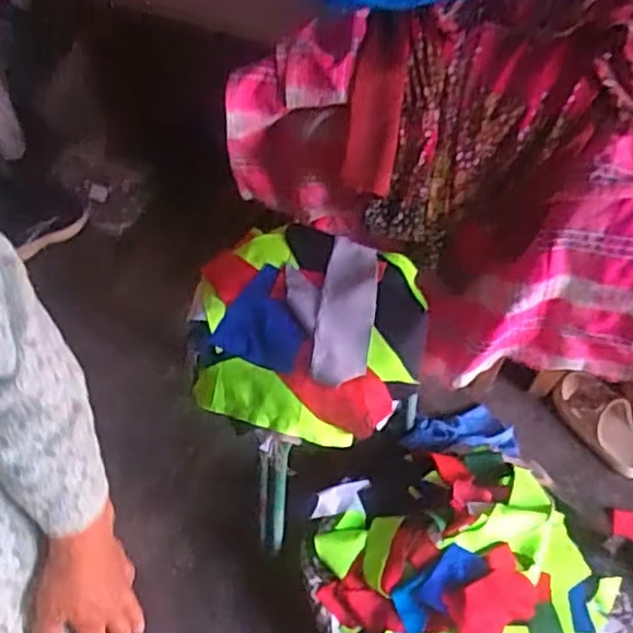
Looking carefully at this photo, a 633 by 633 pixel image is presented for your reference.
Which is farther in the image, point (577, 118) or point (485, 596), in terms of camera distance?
point (485, 596)

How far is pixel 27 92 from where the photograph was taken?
156.3cm

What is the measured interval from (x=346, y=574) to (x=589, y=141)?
2.269ft

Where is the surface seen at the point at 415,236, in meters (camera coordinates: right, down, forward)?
(0.140, -0.111, 1.034)

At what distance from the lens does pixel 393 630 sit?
104.0 cm

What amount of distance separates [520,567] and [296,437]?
446 millimetres

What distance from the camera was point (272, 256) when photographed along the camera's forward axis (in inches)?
38.77

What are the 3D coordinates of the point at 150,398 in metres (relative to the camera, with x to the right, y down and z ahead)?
(-0.307, 0.152, 1.286)

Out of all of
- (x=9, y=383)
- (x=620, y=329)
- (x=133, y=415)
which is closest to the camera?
(x=9, y=383)

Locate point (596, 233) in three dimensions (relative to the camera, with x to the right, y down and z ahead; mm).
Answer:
(335, -97, 888)

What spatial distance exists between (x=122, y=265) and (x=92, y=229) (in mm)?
140

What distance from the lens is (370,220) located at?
1.029 meters

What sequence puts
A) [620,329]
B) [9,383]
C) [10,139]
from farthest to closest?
[10,139] > [620,329] > [9,383]

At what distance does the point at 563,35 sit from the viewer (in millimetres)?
892

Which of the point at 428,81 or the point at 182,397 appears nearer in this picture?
the point at 428,81

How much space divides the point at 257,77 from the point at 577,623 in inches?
35.57

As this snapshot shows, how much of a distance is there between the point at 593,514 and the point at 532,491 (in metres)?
0.164

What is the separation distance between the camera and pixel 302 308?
930 millimetres

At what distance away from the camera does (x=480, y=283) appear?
1019 millimetres

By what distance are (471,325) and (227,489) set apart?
0.514 metres

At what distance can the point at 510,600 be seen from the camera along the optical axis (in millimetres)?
1040

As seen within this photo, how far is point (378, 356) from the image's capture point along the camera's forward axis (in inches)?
35.54

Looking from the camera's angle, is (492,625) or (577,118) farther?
(492,625)
